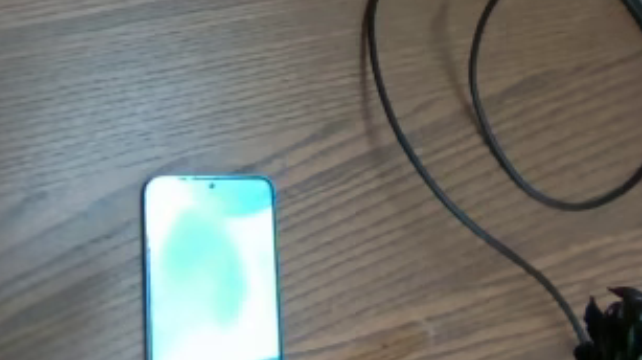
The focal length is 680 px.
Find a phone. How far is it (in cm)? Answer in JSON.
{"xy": [210, 214], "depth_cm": 38.0}
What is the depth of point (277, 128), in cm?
41.0
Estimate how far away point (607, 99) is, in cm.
48.8
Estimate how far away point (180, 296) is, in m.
0.368
